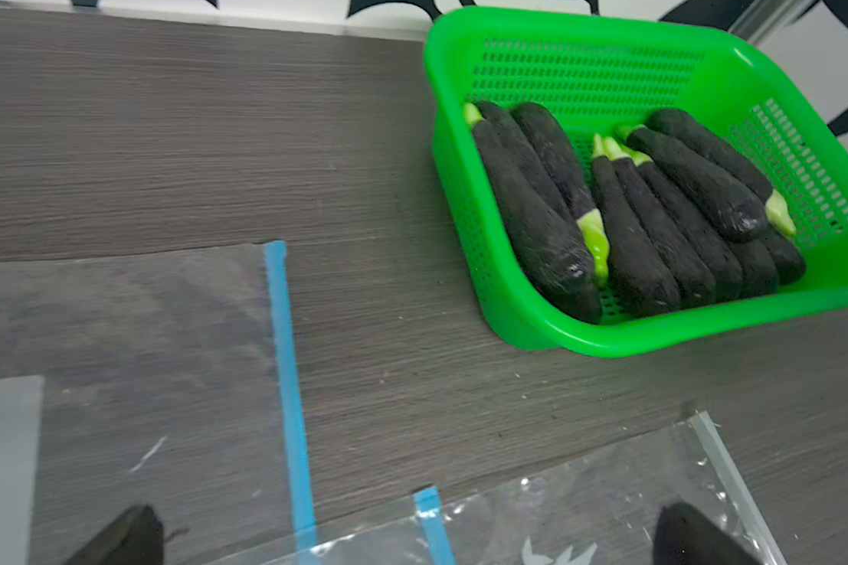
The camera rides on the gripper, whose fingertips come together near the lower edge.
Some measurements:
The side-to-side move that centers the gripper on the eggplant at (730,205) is twenty-seven centimetres right.
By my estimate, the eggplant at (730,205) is forty-two centimetres from the camera.
